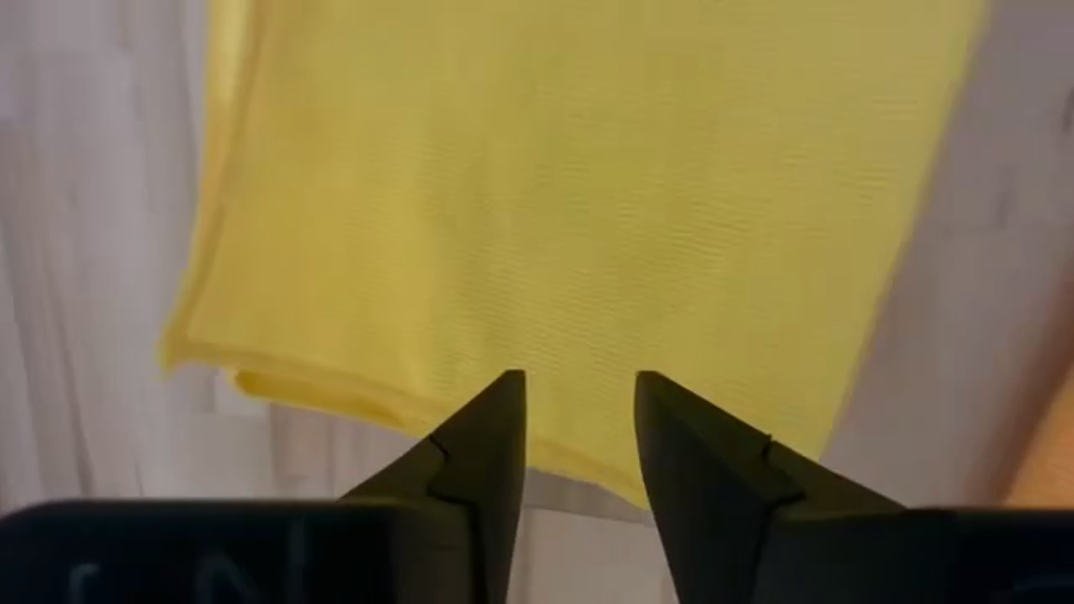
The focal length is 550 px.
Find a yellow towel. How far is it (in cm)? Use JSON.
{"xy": [573, 190], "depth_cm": 15.1}
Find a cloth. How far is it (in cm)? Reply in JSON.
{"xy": [1042, 489], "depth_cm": 12.4}
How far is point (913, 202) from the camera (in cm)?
13.2
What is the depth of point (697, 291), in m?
0.147
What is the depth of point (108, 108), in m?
0.184
